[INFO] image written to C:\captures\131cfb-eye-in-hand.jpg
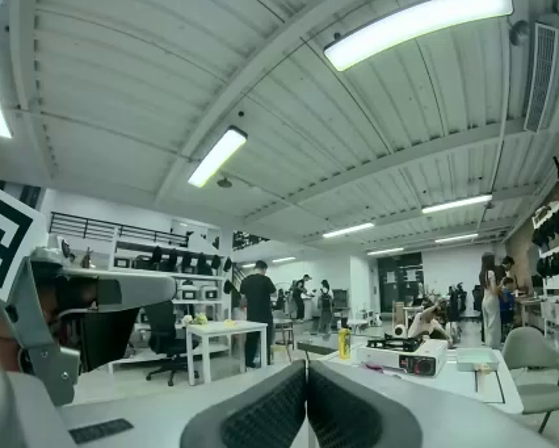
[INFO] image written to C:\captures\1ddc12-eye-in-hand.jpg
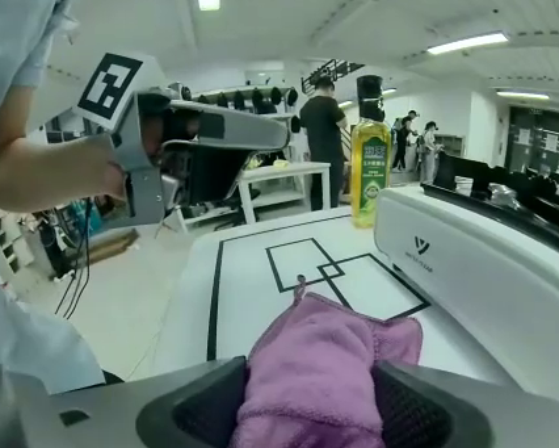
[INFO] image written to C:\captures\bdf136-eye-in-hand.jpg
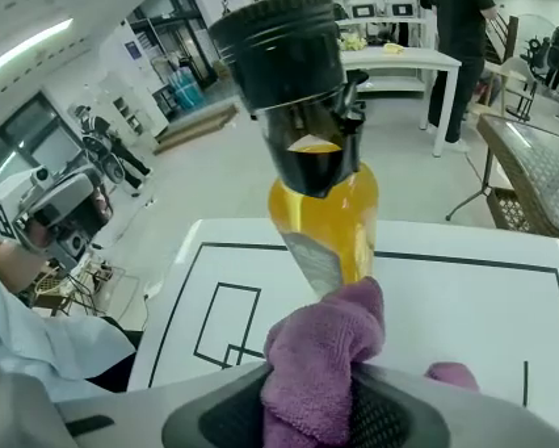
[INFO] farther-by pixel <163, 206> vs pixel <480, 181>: 118 cm.
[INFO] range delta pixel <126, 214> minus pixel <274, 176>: 83 cm.
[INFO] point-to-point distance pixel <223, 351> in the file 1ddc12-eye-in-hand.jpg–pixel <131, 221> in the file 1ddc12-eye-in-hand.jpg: 15 cm.
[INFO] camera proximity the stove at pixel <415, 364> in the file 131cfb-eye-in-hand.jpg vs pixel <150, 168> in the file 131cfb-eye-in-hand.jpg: The stove at pixel <415, 364> in the file 131cfb-eye-in-hand.jpg.
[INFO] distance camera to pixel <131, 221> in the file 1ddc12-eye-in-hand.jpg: 17 cm.
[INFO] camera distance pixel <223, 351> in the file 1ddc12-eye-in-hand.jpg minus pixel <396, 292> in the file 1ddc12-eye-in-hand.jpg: -3 cm.
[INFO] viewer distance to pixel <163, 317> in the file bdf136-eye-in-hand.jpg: 26 cm.
